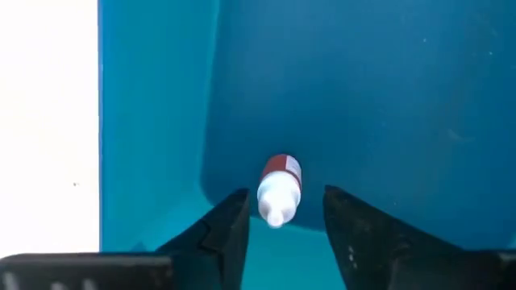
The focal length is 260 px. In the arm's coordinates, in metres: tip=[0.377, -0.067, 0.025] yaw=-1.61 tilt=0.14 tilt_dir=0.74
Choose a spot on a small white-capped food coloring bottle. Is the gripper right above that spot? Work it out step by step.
Small white-capped food coloring bottle: pixel (278, 190)
Going straight down, the gripper lands at: (284, 193)
Error right in the image: about -0.002 m
Error up in the image: about 0.007 m
Image right, in the arm's axes = (cos(yaw), sin(yaw)) = (cos(-1.61), sin(-1.61)) = (-0.039, -0.999)
Image up, in the arm's axes = (-sin(yaw), cos(yaw)) = (0.999, -0.039)
Move = error right * image right + error up * image up = -0.002 * (-0.039, -0.999) + 0.007 * (0.999, -0.039) = (0.007, 0.002) m
Goal = tip + move = (0.377, -0.067) + (0.007, 0.002) = (0.384, -0.065) m
Distance to move = sqrt(0.007^2 + 0.002^2) = 0.007 m
Lined up (within 0.02 m)? 0.007 < 0.02, so yes
